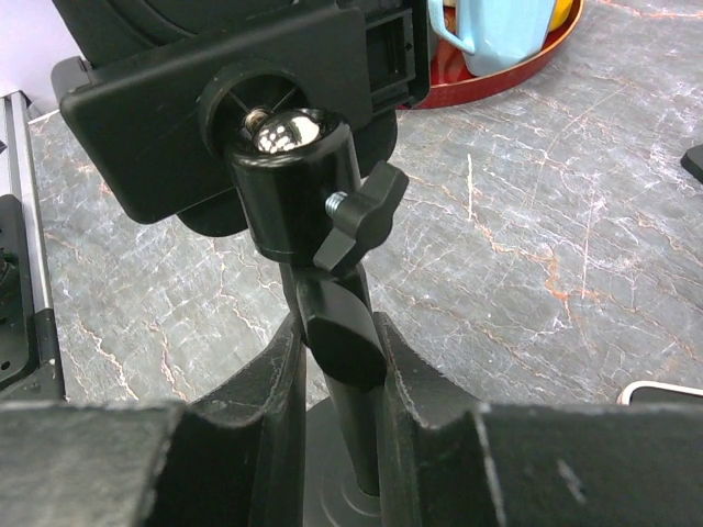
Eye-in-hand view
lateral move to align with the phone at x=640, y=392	0.15 meters right
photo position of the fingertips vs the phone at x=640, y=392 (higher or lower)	higher
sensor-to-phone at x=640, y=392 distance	0.21 meters
